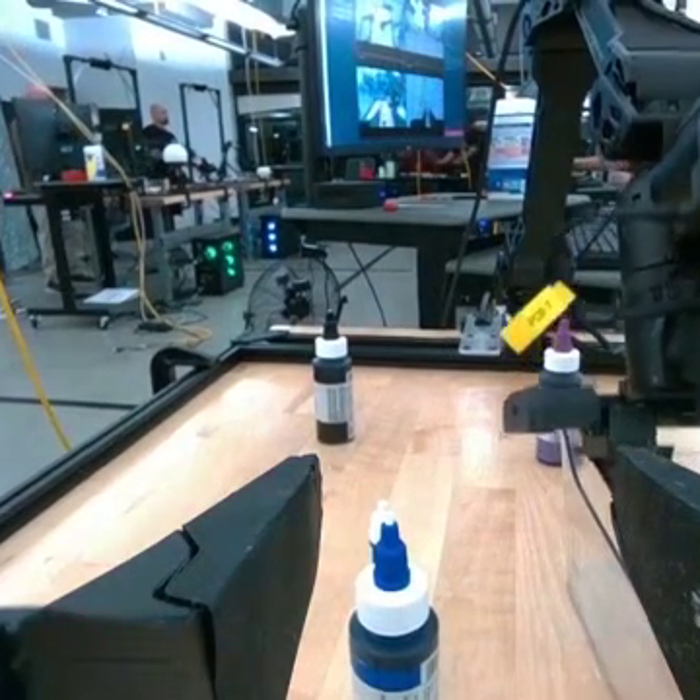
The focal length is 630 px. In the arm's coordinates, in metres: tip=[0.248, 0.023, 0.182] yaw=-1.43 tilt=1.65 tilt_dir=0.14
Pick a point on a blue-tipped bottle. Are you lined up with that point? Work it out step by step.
Blue-tipped bottle: at (389, 621)
Where the gripper would land if lowered vertically: below the image
Gap right in the image ≈ -0.017 m
Gap up in the image ≈ 0.092 m
Image right, in the arm's axes = (cos(yaw), sin(yaw)) = (cos(-1.43), sin(-1.43)) = (0.140, -0.990)
Image up, in the arm's axes = (-sin(yaw), cos(yaw)) = (0.990, 0.140)
Move = gap right × image right + gap up × image up = -0.017 × (0.140, -0.990) + 0.092 × (0.990, 0.140) = (0.089, 0.030) m
Target = tip + move = (0.248, 0.023) + (0.089, 0.030) = (0.337, 0.053) m
Length of the move = √(0.089² + 0.030²) = 0.094 m
Lined up (within 0.02 m)? 0.094 ≥ 0.02, so no
